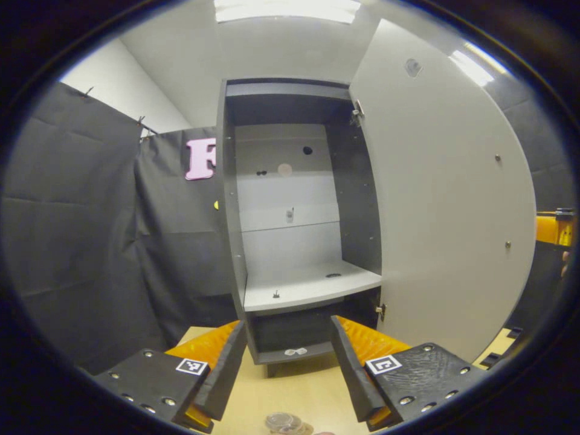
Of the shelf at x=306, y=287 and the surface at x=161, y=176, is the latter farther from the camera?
Yes
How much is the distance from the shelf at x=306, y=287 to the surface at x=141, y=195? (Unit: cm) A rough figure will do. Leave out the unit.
104
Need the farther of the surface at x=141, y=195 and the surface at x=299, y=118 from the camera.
surface at x=141, y=195
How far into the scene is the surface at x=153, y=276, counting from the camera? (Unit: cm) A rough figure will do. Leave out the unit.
82
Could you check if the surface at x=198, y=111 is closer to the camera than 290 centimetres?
Yes
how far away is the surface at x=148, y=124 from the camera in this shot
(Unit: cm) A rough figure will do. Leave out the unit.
107
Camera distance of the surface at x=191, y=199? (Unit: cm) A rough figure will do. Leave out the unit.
99
